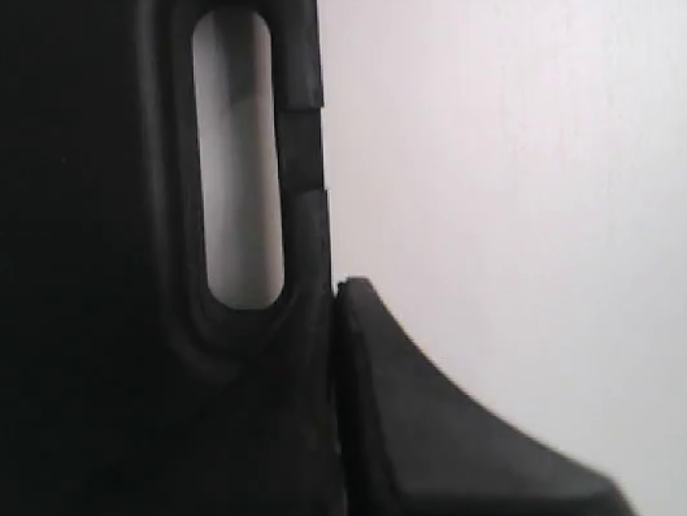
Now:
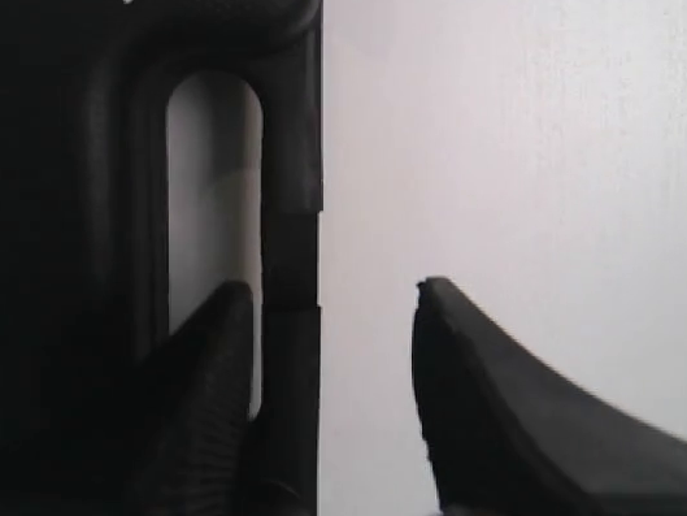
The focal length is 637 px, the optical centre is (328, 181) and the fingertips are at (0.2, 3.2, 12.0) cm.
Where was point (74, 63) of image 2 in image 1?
out of view
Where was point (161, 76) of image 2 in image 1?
[189, 6]
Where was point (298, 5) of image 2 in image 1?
out of view
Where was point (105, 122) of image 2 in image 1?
[152, 25]
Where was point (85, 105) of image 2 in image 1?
[135, 9]
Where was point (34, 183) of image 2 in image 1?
[99, 76]
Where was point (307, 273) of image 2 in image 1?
[315, 162]
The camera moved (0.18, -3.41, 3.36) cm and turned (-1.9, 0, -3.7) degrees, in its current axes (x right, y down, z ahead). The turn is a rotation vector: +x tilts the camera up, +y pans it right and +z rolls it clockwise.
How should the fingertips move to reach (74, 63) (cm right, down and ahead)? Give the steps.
In image 1: out of view, so can't triangulate
Estimated depth ≈ 11.8 cm
Right of the camera = (x - centre x) * depth / focal length = (74 - 328) * 11.8 / 637 = -4.7 cm
Down from the camera = (y - centre y) * depth / focal length = (63 - 181) * 11.8 / 637 = -2.2 cm
Offset = (right, down, depth) - fingertips = (-4.7, -2.2, 11.8) - (0.2, 3.2, 12.0) = (-4.9, -5.4, -0.2) cm
Between the fingers? no
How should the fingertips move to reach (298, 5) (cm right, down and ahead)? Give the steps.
In image 1: out of view, so can't triangulate
Estimated depth ≈ 12.0 cm
Right of the camera = (x - centre x) * depth / focal length = (298 - 328) * 12.0 / 637 = -0.6 cm
Down from the camera = (y - centre y) * depth / focal length = (5 - 181) * 12.0 / 637 = -3.3 cm
Offset = (right, down, depth) - fingertips = (-0.6, -3.3, 12.0) - (0.2, 3.2, 12.0) = (-0.8, -6.5, 0.0) cm
Between the fingers? no
